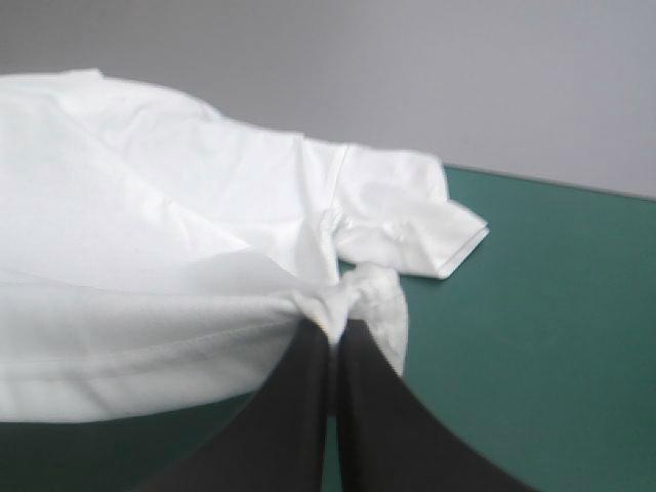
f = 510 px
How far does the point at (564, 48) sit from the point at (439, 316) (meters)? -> That's roughly 0.336 m.
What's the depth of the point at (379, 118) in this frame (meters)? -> 0.504 m.
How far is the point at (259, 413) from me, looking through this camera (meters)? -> The camera is 0.079 m from the point at (259, 413).
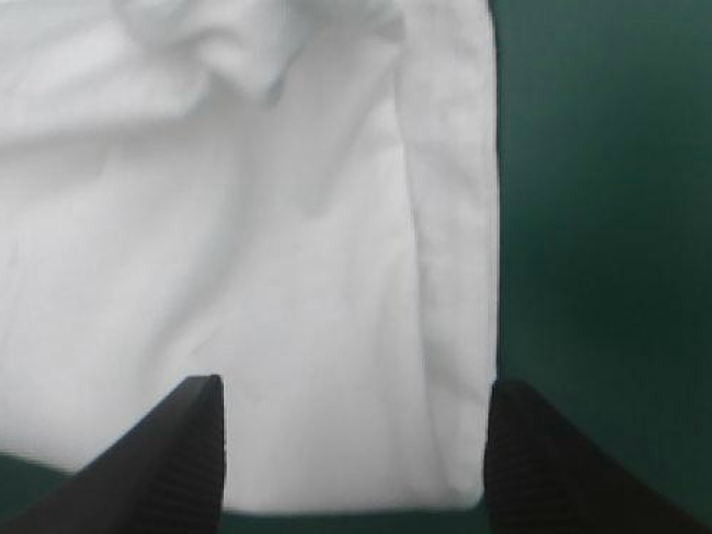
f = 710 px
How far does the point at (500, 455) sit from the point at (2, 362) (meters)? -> That's roughly 0.178 m.
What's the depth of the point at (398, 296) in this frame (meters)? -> 0.175 m.
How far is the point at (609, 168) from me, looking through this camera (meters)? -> The camera is 0.156 m from the point at (609, 168).
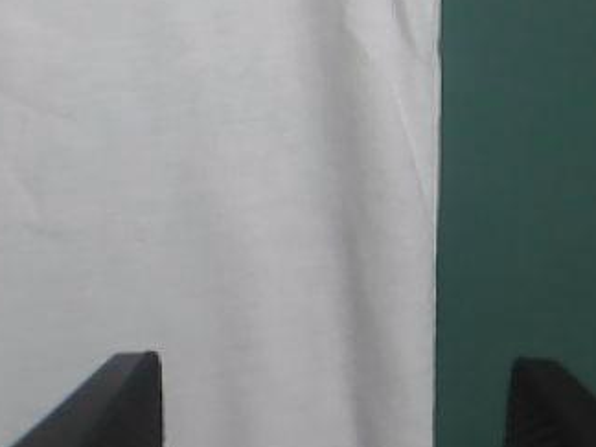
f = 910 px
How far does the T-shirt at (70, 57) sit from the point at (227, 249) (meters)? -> That's roughly 0.064 m.
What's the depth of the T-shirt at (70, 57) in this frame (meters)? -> 0.235 m.
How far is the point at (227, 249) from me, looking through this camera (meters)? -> The camera is 0.234 m from the point at (227, 249).
